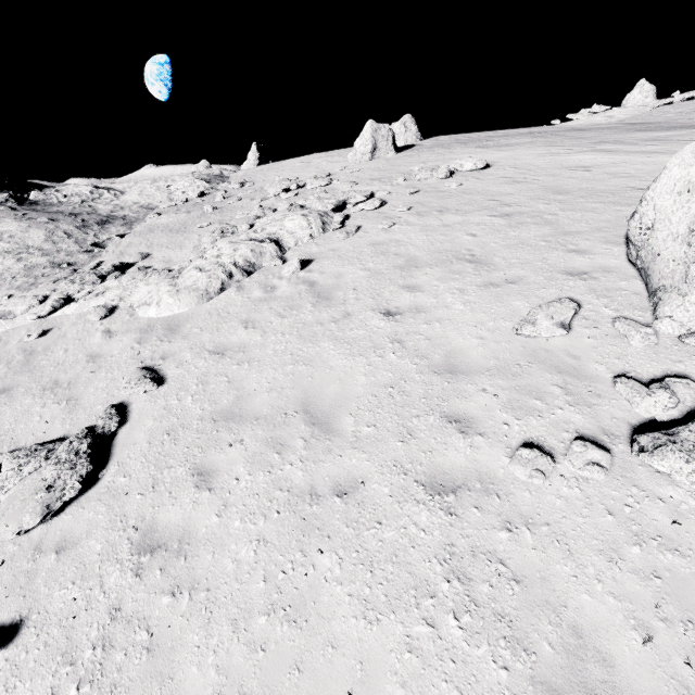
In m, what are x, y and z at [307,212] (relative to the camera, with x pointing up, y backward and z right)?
(5.36, -13.77, -1.57)

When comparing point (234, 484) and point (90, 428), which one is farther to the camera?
point (90, 428)

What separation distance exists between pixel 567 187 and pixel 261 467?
44.8 ft

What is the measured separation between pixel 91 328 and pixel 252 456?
7986mm

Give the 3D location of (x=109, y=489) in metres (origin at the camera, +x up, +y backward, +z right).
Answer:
(-2.34, -5.75, -3.94)

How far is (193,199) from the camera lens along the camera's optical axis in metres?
23.5

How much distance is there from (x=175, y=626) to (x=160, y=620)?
0.23 meters

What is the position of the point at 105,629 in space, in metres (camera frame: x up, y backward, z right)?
(-3.41, -4.21, -2.93)

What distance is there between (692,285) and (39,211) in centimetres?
2747

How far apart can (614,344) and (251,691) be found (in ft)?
23.2

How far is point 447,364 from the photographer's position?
21.1 ft

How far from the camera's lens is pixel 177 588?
4398 mm

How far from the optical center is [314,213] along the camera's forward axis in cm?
1352

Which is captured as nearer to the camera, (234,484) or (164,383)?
(234,484)

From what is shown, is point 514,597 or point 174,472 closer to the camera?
point 514,597

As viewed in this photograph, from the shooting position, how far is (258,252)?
11.6 meters

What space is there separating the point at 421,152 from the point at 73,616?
1034 inches

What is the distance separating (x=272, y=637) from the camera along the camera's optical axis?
3.83 m

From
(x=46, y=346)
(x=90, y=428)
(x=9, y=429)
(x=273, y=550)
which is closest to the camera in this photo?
(x=273, y=550)

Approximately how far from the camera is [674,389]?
4930mm

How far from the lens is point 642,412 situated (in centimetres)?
492

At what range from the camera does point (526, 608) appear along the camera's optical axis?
3602 millimetres

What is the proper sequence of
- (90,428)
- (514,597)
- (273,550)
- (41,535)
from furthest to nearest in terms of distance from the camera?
(90,428), (41,535), (273,550), (514,597)
